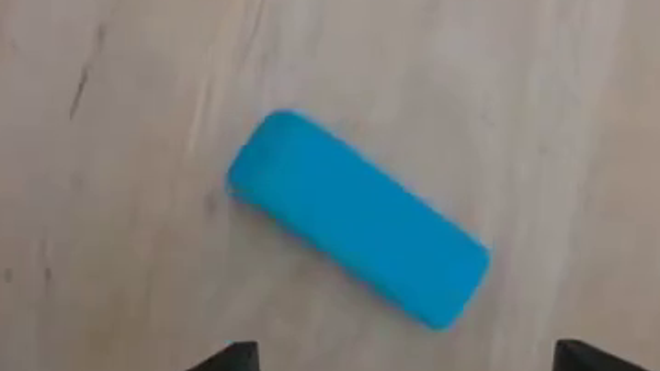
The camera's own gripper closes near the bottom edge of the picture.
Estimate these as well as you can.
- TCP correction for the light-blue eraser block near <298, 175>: Left: 21 mm, up: 28 mm
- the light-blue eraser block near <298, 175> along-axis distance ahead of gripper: 32 mm
